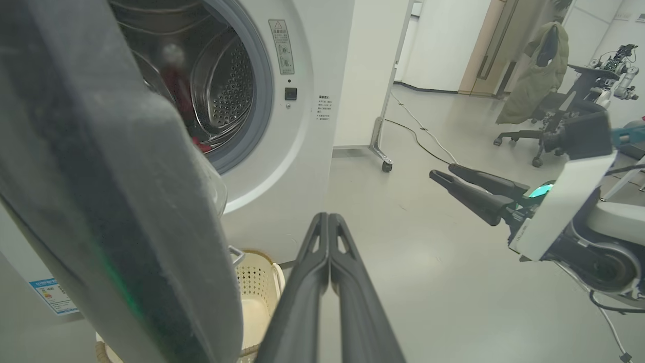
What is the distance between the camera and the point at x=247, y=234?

It's about 597 mm away.

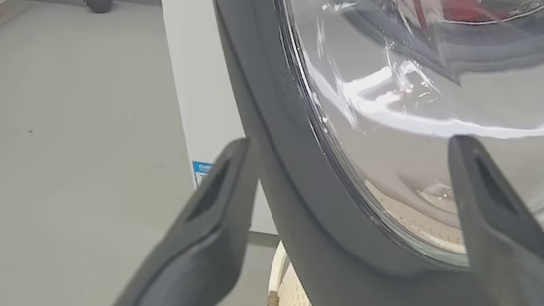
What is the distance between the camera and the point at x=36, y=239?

It's about 596 mm away.

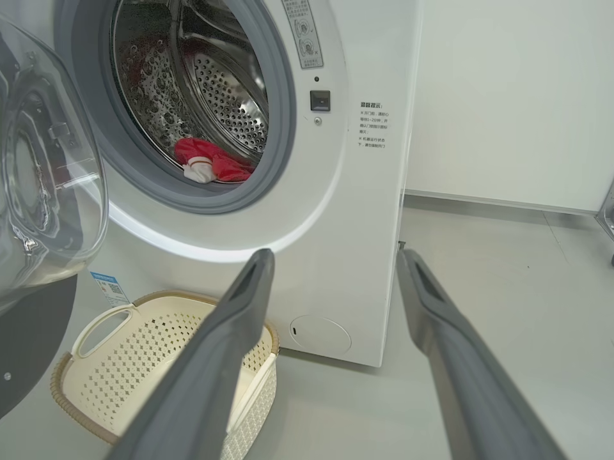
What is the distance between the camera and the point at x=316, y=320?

It's about 522 mm away.

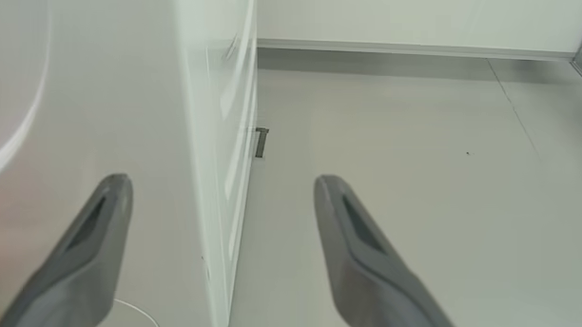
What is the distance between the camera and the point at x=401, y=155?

It's about 813 mm away.

